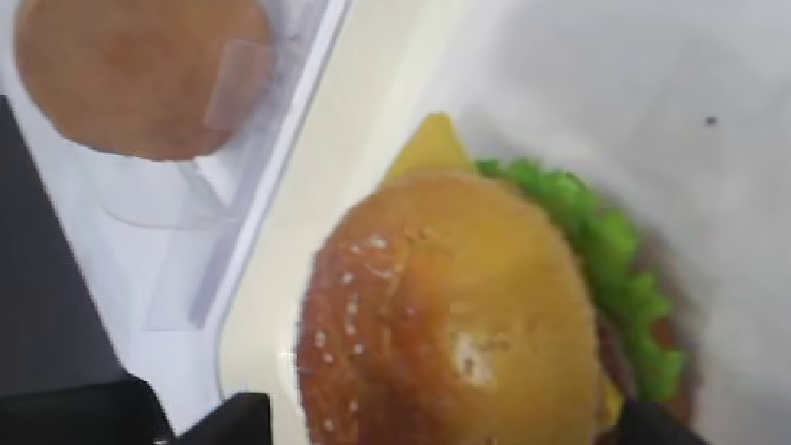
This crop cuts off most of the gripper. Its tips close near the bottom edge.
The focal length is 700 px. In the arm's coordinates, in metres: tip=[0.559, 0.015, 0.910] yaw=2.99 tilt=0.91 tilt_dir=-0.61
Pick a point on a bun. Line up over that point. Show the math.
Bun: pixel (124, 45)
Where the gripper would land: (451, 432)
Gap right in the image ≈ -0.199 m
Gap up in the image ≈ 0.113 m
Image right, in the arm's axes = (cos(yaw), sin(yaw)) = (cos(2.99), sin(2.99)) = (-0.989, 0.151)
Image up, in the arm's axes = (-sin(yaw), cos(yaw)) = (-0.151, -0.989)
Move = gap right · image right + gap up · image up = -0.199 · (-0.989, 0.151) + 0.113 · (-0.151, -0.989) = (0.180, -0.142) m
New position = tip + move = (0.559, 0.015) + (0.180, -0.142) = (0.739, -0.127) m
Distance to move = √(0.180² + (-0.142)²) = 0.229 m
Lined up before moving (within 0.02 m)? 0.229 ≥ 0.02, so no
